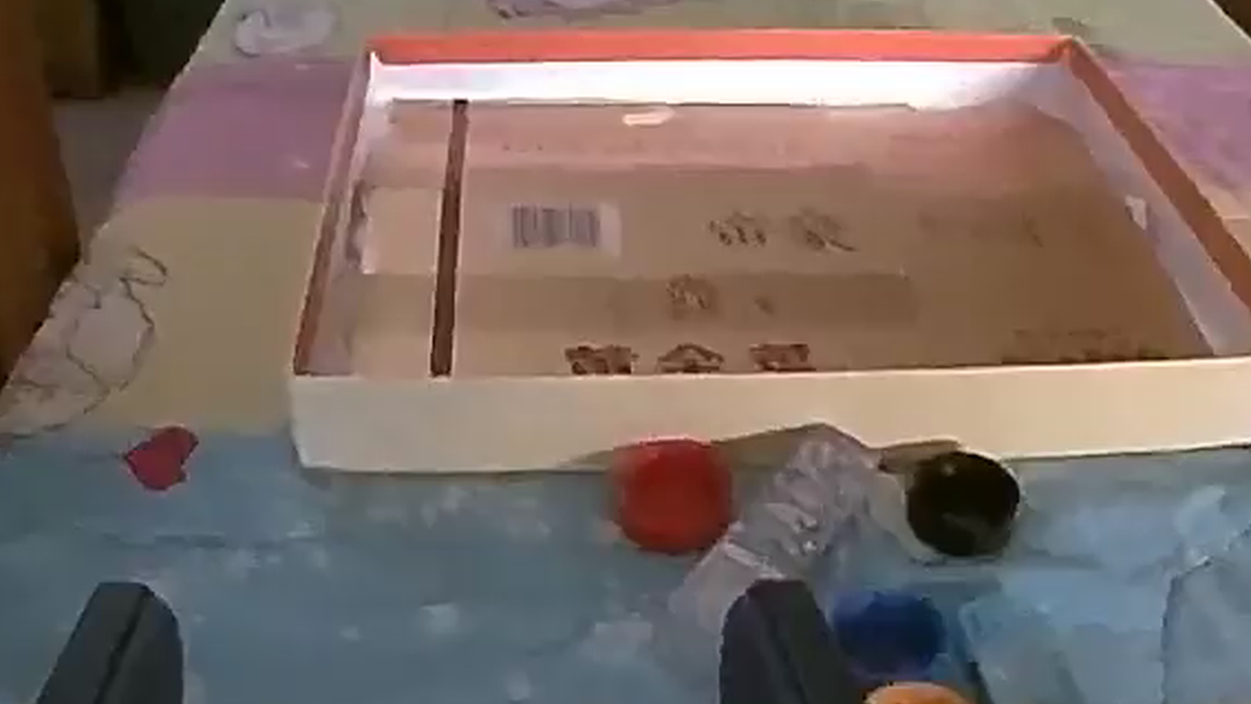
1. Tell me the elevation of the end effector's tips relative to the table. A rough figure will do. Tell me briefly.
To bring its tips level with the table, the hand must descend 6 inches.
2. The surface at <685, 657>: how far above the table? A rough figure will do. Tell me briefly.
The surface at <685, 657> is 0 inches above the table.
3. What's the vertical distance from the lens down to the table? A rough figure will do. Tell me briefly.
The lens's height over the table is 10 inches.
